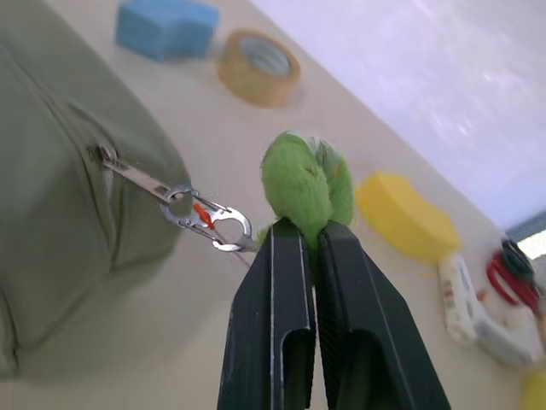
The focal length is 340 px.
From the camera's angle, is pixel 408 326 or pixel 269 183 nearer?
pixel 408 326

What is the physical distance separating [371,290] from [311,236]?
0.072ft

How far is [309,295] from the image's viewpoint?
64mm

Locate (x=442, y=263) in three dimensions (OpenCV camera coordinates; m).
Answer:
(0.210, 0.071, 0.406)

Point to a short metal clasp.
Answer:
[206,220]

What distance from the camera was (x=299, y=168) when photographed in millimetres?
88

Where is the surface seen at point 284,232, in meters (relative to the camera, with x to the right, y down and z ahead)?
(0.004, 0.007, 0.081)

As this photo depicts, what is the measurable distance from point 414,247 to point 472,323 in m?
0.10

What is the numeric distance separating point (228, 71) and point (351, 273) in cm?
38.5

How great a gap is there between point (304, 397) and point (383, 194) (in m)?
0.35

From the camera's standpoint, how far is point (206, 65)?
0.43 meters

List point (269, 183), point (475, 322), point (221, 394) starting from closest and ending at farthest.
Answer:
point (221, 394), point (269, 183), point (475, 322)

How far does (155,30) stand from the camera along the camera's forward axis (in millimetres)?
357

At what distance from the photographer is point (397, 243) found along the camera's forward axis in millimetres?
393

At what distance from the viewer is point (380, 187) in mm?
387

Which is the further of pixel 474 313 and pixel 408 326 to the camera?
pixel 474 313

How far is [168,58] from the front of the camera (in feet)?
1.31

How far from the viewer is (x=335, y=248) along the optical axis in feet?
0.25
